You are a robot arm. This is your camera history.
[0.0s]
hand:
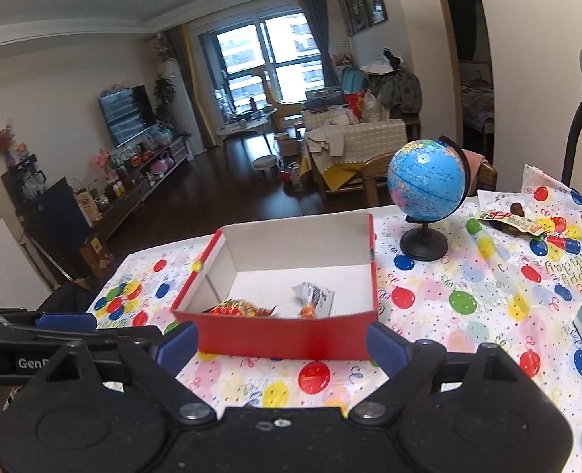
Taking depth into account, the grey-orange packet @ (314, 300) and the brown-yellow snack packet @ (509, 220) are 0.4 metres apart.
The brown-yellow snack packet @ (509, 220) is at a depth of 0.5 metres.
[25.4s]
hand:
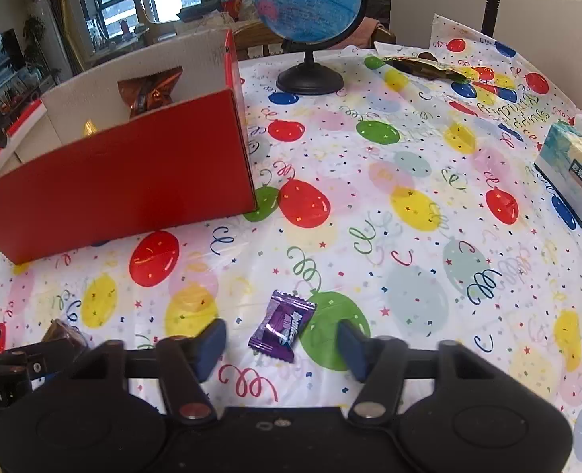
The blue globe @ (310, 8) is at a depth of 0.3 metres.
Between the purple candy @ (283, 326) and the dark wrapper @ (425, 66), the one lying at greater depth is the dark wrapper.
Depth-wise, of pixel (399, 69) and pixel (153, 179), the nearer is pixel (153, 179).
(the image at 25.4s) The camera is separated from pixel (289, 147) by 0.3 metres.
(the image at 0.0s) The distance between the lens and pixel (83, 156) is 2.6 metres.
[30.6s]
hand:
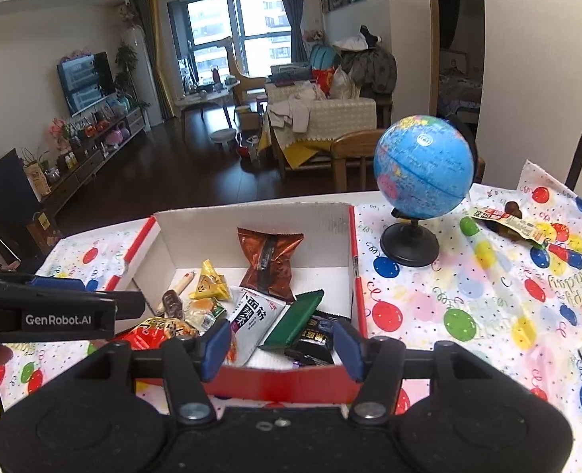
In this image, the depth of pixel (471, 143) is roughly 0.3 metres.
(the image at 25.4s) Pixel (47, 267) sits 0.2 metres from the camera.
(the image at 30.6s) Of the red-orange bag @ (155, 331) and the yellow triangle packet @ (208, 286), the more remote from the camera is the yellow triangle packet.
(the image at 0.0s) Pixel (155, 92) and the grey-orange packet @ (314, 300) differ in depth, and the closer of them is the grey-orange packet @ (314, 300).
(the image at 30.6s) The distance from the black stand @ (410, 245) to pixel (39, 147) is 3.3 metres.
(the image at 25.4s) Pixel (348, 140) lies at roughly 0.3 metres from the camera.
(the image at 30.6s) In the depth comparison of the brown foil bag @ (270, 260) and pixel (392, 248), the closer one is the brown foil bag @ (270, 260).
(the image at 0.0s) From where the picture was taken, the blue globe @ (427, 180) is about 0.4 metres away.
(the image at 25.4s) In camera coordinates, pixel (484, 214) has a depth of 0.2 metres.
